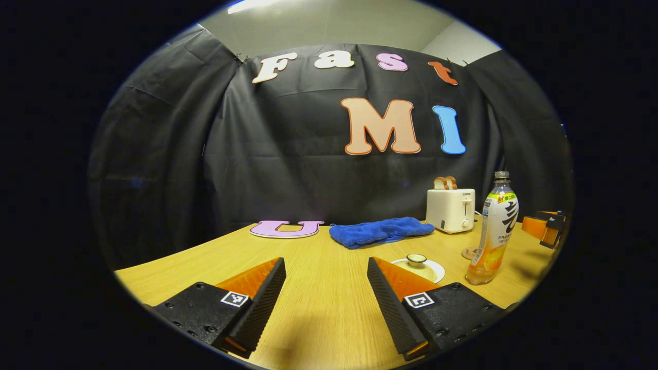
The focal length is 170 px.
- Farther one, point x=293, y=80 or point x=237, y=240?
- point x=293, y=80
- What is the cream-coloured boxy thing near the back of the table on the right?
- It is a toaster with bread sticking out of the top.
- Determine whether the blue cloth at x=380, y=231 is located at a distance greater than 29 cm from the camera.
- yes
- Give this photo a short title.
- Gripper at a Tabletop
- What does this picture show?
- A gripper's two jaws reach over a wooden table holding a few household items, with large decorative letters on a black curtain behind it.
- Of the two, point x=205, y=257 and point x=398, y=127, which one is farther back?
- point x=398, y=127
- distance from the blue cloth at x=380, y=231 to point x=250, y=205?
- 61.6 cm
